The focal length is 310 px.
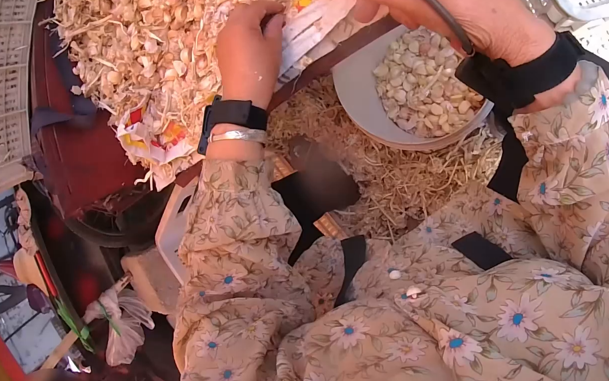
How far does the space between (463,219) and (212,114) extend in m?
0.300

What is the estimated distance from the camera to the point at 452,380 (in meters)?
0.130

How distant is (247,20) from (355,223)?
599 millimetres

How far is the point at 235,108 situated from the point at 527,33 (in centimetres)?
24.1

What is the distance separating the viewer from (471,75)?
212 mm

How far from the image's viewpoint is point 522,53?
0.125 meters

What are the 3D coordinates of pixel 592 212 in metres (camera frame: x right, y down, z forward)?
(0.181, 0.017, 0.132)

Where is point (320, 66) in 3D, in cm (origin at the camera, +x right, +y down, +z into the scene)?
(1.4, -14.3, 33.7)

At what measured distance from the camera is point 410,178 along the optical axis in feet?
2.107

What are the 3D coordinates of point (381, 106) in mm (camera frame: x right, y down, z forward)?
(158, -179, 618)

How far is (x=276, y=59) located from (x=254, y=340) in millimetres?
252

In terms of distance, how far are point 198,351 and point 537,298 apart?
0.241 m

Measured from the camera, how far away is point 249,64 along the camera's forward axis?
0.267 metres

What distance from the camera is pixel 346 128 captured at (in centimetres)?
66.8

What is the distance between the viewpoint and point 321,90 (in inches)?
26.59

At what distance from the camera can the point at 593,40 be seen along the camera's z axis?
40.5 centimetres

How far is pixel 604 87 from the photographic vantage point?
0.110 meters
